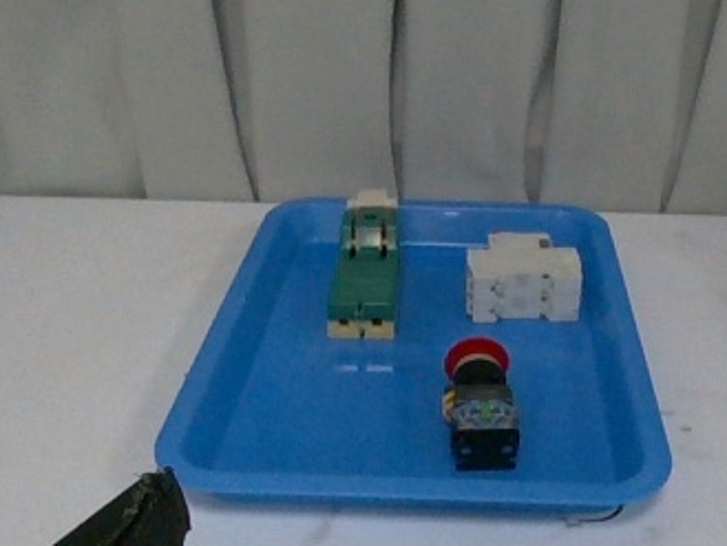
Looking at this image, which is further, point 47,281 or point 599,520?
point 47,281

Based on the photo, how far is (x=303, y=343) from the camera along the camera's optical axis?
0.589 metres

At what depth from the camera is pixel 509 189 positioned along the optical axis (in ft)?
2.400

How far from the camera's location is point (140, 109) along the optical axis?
0.728 m

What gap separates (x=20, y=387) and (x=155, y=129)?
262 millimetres

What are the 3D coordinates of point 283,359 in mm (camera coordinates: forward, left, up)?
(575, 50, -56)

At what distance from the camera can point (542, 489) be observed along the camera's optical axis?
426 mm

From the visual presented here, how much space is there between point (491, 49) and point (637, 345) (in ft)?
0.867

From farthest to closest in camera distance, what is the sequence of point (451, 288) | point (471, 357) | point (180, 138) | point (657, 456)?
point (180, 138), point (451, 288), point (471, 357), point (657, 456)

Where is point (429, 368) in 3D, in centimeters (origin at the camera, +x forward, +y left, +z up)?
(56.0, -4.3, -6.1)

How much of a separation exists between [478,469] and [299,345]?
167 millimetres

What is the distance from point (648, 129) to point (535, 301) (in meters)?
0.195

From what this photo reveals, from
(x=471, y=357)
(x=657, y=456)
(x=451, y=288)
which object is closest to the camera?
(x=657, y=456)

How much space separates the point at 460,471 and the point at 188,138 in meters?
0.394

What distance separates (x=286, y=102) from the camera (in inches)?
28.02

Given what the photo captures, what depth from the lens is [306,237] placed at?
0.699m

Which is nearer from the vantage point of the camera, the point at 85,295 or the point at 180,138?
the point at 85,295

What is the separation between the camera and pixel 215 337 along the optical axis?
53.7 cm

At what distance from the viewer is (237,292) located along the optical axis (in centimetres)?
58.2

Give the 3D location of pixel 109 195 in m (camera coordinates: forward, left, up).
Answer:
(0.786, 0.217, 0.066)

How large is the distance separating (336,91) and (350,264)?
0.159m

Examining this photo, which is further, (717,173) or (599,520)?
(717,173)

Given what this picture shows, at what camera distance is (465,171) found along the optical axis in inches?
28.64
